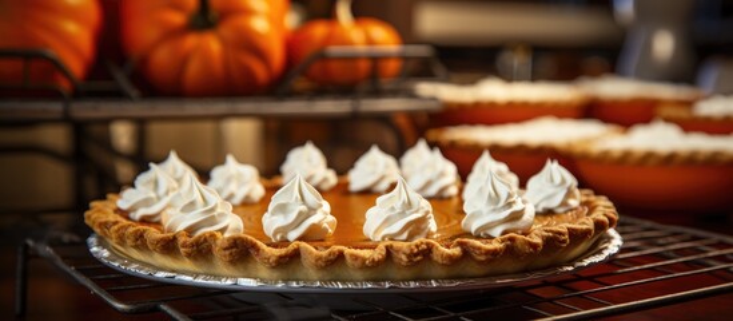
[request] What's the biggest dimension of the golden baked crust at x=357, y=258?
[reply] Around 0.230 m.
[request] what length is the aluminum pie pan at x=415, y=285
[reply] Around 0.251 m.
